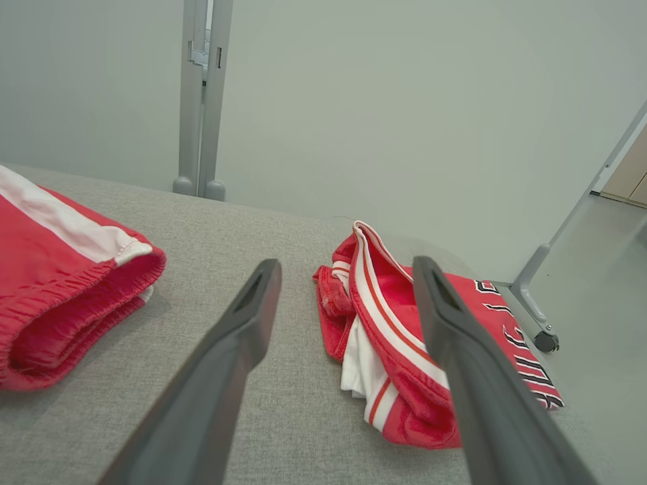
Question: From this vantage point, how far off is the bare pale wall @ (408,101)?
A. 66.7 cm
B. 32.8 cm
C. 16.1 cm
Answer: A. 66.7 cm

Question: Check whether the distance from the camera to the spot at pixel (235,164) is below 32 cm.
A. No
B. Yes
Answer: A. No

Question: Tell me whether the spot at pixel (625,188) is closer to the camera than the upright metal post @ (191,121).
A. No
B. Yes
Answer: A. No

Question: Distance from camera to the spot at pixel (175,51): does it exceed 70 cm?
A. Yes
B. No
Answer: B. No

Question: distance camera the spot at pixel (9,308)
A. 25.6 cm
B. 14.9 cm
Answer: B. 14.9 cm

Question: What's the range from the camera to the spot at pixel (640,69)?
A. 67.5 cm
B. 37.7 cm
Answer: A. 67.5 cm

